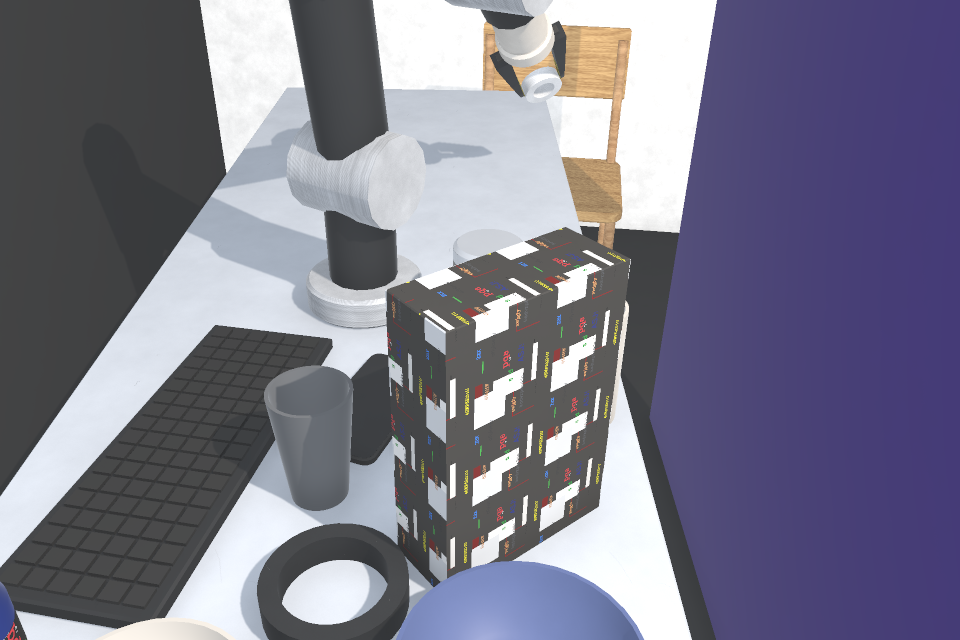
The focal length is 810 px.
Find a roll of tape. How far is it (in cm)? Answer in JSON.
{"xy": [541, 84], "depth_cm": 112.7}
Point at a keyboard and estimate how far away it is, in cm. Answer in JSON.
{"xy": [159, 486], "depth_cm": 64.0}
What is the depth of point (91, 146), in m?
1.138
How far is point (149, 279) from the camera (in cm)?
135.1
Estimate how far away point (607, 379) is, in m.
0.580
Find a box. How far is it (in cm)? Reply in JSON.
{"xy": [502, 398], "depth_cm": 51.1}
